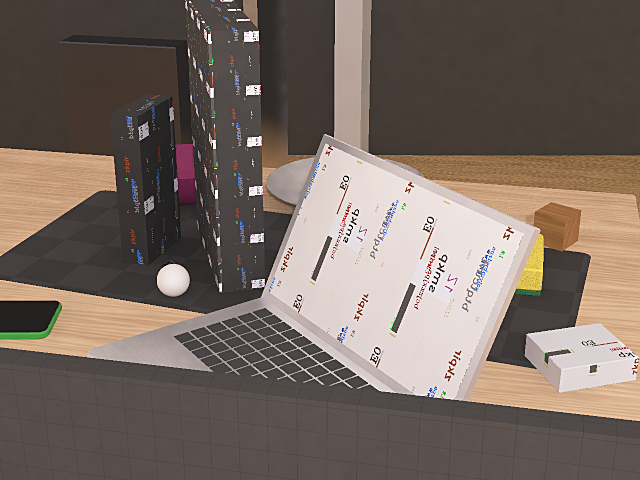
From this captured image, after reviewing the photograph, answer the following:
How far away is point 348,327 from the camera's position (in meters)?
1.02

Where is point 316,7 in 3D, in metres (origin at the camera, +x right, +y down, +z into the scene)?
(-0.013, -0.861, 3.750)

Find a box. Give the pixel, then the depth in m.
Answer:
(227, 141), 1.098 m

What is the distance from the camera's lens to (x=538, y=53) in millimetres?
3815

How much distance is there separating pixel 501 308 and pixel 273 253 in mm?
449

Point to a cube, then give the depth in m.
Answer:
[558, 225], 1.268 m

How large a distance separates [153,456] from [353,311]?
0.36m

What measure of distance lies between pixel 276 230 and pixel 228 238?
200mm

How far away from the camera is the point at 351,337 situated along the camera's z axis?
101.3 centimetres

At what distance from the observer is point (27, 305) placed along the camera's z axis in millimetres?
1125

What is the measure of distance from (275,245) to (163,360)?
32.3 centimetres

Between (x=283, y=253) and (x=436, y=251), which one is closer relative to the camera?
(x=436, y=251)

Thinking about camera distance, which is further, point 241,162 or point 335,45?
point 335,45

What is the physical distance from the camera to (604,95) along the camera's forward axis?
3.88 meters

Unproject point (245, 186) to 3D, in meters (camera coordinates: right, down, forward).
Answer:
(-0.083, -0.059, 1.124)

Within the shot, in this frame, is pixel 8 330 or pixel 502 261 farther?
pixel 8 330

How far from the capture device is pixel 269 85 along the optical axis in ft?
9.37

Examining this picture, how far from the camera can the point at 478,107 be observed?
3901 mm

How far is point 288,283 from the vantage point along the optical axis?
3.622 ft
